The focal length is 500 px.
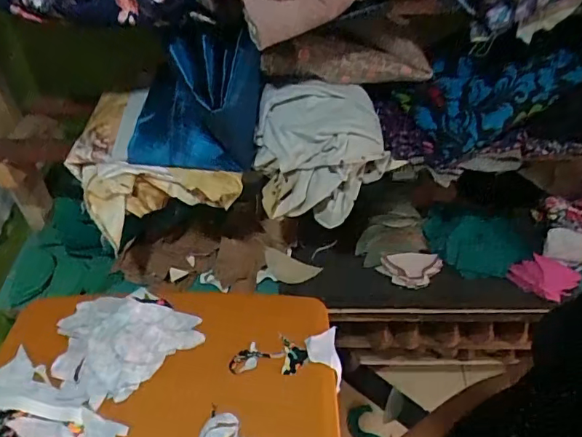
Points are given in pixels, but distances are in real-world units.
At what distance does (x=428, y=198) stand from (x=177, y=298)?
541 mm

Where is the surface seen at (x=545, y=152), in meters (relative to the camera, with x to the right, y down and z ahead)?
(0.397, -0.103, 0.783)

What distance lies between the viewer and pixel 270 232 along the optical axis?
93.8 cm

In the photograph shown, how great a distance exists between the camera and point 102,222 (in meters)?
0.745

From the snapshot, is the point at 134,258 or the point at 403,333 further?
the point at 403,333

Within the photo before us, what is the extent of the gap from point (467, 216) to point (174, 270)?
1.922 ft

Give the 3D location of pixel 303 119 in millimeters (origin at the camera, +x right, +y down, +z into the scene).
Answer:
(18, -142, 715)

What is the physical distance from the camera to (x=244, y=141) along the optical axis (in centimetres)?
73.9

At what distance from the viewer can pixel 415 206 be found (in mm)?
987

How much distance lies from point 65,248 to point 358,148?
2.090ft

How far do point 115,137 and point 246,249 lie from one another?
12.68 inches

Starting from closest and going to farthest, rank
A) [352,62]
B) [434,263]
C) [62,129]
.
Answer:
[352,62] → [434,263] → [62,129]

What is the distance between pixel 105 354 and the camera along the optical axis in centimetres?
68.8

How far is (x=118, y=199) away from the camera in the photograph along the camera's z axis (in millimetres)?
738

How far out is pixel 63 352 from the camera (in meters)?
0.697

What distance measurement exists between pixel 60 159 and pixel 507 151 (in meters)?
0.714

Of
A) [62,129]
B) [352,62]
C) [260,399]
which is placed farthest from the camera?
[62,129]

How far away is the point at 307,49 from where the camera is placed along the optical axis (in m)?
0.683

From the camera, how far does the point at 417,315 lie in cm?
90.7

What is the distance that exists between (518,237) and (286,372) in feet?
1.868

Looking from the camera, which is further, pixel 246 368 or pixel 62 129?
pixel 62 129

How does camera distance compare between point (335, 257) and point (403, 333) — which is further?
point (403, 333)

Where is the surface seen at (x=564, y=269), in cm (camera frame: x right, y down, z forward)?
(49.9, 9.2, 91.4)
